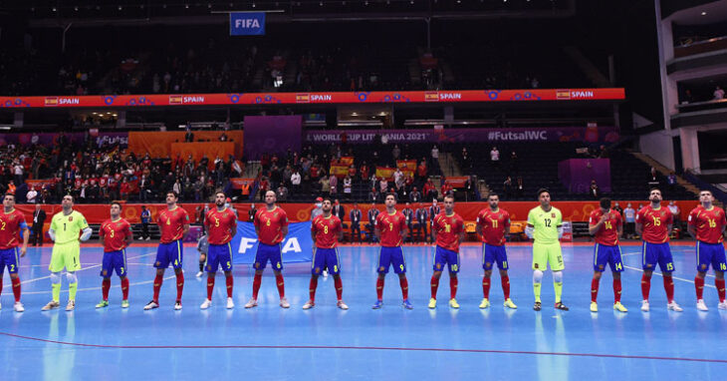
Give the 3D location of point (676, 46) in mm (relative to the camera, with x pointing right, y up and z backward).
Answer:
(20100, 9235, -28609)

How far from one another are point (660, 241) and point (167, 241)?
9.71 meters

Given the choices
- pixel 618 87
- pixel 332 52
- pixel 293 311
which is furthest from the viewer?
pixel 332 52

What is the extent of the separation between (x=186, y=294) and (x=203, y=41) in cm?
3750

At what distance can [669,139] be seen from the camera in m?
29.4

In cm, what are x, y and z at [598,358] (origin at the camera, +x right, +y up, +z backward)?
(307, -219, -583)

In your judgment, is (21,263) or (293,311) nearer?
(293,311)

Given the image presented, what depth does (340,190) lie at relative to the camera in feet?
86.7

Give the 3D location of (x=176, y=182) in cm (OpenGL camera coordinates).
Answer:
(-1064, 48, -2539)

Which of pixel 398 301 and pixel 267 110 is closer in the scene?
pixel 398 301

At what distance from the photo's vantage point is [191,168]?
87.2 ft

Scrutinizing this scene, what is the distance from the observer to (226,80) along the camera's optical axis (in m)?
35.5

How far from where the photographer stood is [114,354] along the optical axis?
20.1 ft

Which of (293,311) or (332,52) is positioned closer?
(293,311)

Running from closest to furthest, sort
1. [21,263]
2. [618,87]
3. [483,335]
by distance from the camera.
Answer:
[483,335], [21,263], [618,87]

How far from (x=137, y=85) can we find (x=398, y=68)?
837 inches

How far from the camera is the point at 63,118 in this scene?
120ft

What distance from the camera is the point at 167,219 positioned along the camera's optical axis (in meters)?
9.05

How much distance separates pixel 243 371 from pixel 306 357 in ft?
2.81

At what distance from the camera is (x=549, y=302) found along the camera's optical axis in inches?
359

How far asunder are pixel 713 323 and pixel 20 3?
49654 millimetres

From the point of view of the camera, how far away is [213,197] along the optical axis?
24750 mm

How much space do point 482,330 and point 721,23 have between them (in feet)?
108
